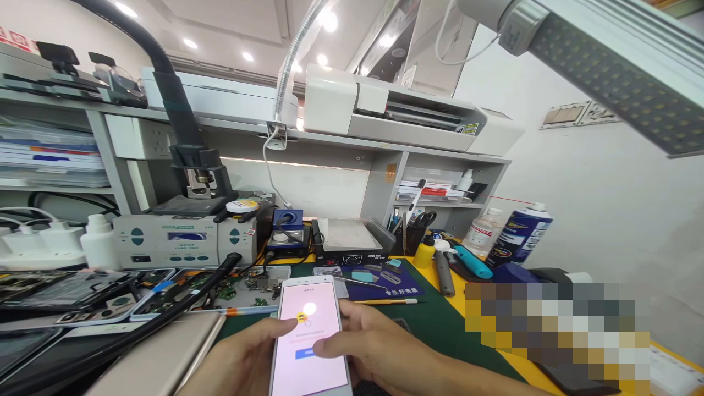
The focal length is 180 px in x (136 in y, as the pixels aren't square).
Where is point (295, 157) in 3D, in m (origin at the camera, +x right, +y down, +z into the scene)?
(-0.160, -0.161, 0.527)

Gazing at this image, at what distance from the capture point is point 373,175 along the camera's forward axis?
1.871 ft

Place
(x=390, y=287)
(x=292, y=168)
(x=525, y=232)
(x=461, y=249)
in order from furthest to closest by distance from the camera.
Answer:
1. (x=292, y=168)
2. (x=461, y=249)
3. (x=525, y=232)
4. (x=390, y=287)

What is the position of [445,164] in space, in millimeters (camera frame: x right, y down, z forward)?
(298, -138, 545)

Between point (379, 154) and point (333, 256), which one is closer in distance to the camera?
point (333, 256)

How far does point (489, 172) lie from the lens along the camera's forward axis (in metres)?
0.523

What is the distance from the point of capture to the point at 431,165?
0.541 m

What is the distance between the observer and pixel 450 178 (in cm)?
47.0

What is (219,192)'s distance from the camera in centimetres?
33.8

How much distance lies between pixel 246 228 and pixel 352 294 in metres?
0.237

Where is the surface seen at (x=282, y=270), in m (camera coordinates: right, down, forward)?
(-0.127, 0.184, 0.335)

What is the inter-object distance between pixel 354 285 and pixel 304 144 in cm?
47.9

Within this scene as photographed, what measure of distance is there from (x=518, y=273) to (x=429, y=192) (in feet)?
0.904

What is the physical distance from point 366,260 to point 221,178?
36.4 centimetres

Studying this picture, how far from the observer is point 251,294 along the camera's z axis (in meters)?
0.281

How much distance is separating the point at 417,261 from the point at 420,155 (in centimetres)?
38.3

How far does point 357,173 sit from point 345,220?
0.650 ft

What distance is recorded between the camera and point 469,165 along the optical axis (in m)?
0.572

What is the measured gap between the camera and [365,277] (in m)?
0.342

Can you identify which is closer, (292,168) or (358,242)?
(358,242)

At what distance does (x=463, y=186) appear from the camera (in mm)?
561

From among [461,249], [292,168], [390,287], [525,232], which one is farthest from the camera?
[292,168]
